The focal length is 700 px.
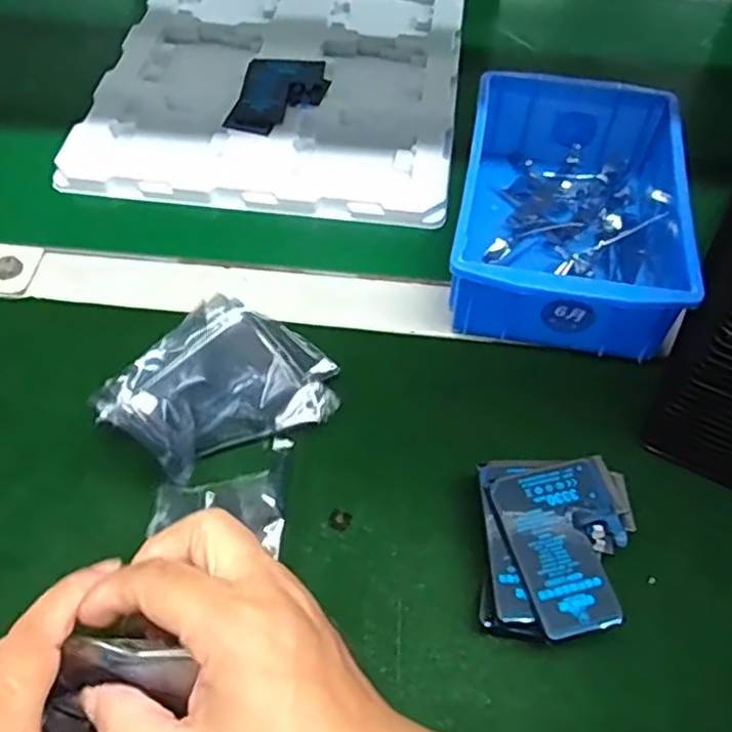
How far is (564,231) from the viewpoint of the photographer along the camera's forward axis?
0.472m

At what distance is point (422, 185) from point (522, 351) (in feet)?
0.491

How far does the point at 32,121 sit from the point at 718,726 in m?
0.595

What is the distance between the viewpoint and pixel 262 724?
0.208m

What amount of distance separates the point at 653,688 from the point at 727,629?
0.169 feet

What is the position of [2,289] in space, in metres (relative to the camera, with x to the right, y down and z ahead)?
(-0.231, -0.049, 0.446)

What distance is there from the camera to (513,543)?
1.047 ft

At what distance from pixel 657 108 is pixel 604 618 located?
356mm

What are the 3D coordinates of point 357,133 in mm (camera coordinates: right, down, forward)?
(-7, -178, 537)

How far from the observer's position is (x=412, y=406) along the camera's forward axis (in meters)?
0.399

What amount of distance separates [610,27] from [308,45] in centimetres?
28.2

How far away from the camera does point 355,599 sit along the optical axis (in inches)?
13.23

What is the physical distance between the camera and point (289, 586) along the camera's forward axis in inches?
9.63

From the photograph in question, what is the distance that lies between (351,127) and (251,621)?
1.361ft

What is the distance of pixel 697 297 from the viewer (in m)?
0.365

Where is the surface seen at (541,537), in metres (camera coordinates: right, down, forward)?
(0.080, 0.078, 0.319)

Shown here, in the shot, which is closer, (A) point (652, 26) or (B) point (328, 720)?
(B) point (328, 720)

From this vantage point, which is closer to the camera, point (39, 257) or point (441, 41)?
point (39, 257)

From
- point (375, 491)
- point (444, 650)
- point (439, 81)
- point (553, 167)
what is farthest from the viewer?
point (439, 81)

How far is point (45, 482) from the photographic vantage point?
36.7 cm

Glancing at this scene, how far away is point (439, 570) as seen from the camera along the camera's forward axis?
0.344 metres

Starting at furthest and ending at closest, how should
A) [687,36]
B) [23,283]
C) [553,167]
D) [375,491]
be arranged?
1. [687,36]
2. [553,167]
3. [23,283]
4. [375,491]

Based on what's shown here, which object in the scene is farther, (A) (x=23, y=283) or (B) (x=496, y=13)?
(B) (x=496, y=13)
